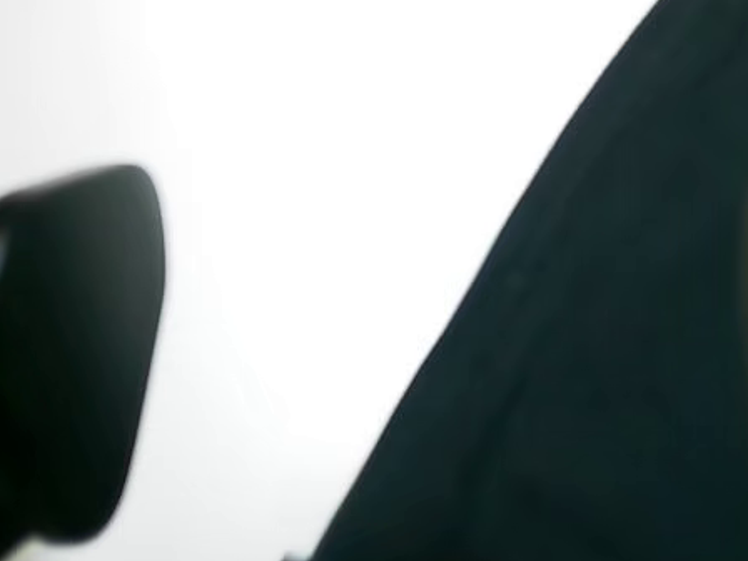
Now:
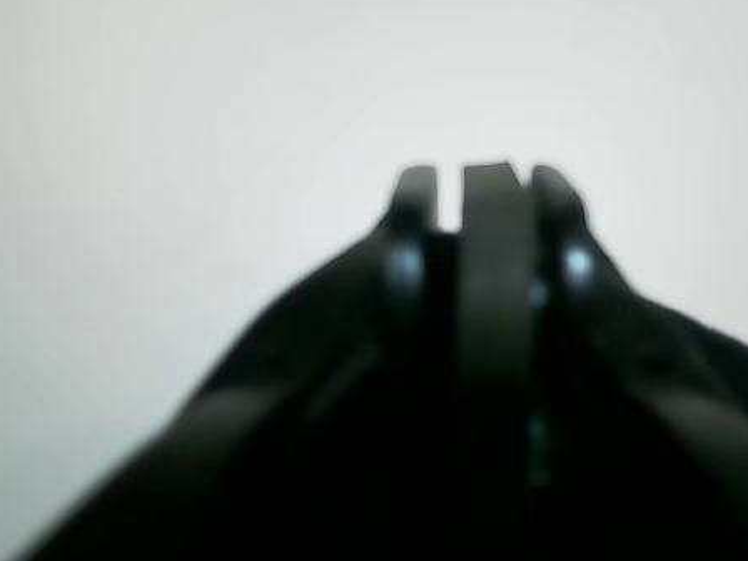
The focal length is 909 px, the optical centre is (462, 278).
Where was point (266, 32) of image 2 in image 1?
[532, 19]
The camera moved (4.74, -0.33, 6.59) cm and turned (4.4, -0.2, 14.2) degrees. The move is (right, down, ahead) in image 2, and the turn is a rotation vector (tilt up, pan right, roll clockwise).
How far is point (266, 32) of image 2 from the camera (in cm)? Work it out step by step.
In image 1: (532, 19)
Lens distortion: small
With the camera's turn undone = (532, 19) rotated by (-4.4, 0.2, -14.2) degrees = (478, 83)
Disparity in x = 478 - 266 = 212 px
Pixels from centre = 478 - 462 = 16 px
Depth = (focal length * move right - pixels from centre * move ahead) / disparity = (909 * 4.74 - 16 * 6.59) / 212 = (4308.66 - 105.44) / 212 = 4203.22 / 212 = 19.8 cm
